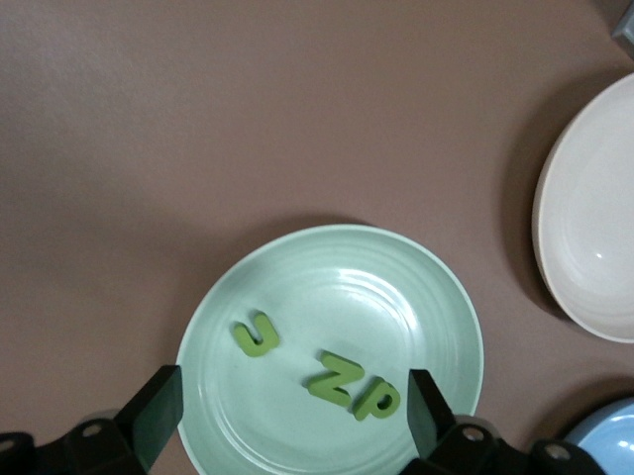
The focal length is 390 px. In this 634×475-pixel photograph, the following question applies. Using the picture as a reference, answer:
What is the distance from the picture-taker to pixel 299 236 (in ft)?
0.72

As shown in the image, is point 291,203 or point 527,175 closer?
point 291,203

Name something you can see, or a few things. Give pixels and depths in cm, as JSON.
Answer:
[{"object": "pale green plate", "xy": [327, 287], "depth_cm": 25.1}, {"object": "beige plate", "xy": [594, 228], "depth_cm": 29.0}]

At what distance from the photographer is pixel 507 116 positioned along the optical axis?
0.27 m

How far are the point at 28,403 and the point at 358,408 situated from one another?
0.20 m

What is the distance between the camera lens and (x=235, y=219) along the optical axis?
24.0 centimetres

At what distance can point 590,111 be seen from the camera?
0.844 feet

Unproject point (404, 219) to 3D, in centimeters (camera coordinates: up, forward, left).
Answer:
(1.5, 26.3, -5.8)

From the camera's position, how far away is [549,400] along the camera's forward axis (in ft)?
1.00

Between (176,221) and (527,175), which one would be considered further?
(527,175)

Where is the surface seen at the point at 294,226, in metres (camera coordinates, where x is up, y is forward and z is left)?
(0.010, 0.248, 0.016)

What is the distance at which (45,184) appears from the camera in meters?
0.22

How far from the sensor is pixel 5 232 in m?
0.21

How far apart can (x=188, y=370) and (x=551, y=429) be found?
289 mm

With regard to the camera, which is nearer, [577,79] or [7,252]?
[7,252]

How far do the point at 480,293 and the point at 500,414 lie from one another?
0.331 feet

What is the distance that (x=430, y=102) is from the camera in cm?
25.7

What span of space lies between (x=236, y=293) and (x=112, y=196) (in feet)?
0.30
